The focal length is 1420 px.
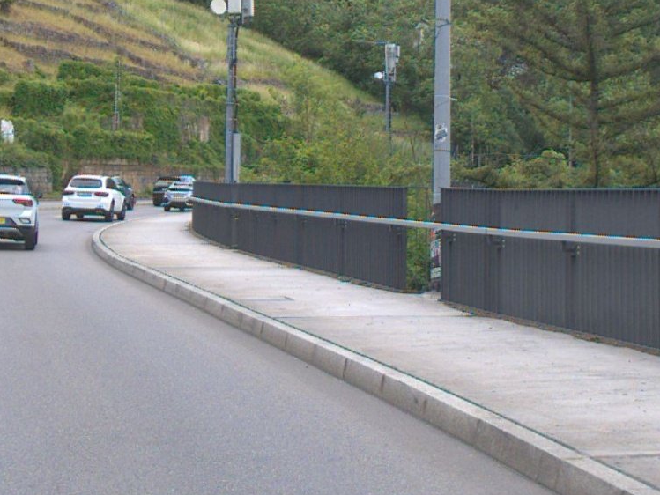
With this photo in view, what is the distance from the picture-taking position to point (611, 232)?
12.7 meters

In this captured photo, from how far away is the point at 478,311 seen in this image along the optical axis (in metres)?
15.6

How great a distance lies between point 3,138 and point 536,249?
6720 centimetres

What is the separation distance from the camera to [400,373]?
10.4 metres

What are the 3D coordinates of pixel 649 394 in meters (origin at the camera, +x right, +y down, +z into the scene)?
(2.05, 0.89, 9.39)

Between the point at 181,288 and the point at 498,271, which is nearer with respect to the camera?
the point at 498,271

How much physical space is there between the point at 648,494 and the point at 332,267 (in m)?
15.3

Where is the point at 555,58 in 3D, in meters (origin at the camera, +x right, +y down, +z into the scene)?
(4.86, -3.90, 31.03)

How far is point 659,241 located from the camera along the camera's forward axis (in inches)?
467

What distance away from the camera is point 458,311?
1564 cm

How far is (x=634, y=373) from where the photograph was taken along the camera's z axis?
10466 millimetres

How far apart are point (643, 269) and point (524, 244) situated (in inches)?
101

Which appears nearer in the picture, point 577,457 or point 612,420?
point 577,457

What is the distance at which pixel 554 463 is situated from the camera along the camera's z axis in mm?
7592

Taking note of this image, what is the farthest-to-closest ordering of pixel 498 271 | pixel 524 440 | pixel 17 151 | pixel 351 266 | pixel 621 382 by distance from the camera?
pixel 17 151 → pixel 351 266 → pixel 498 271 → pixel 621 382 → pixel 524 440

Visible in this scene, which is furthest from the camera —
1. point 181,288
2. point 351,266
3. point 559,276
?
point 351,266

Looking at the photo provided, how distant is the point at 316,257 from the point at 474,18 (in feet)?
29.1

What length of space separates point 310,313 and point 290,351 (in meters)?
1.94

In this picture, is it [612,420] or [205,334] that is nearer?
[612,420]

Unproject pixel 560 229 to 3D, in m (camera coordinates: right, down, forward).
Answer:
(2.22, -0.17, 13.98)

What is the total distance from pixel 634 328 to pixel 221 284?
722 cm

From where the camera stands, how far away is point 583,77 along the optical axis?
104ft

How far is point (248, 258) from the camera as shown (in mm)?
24609
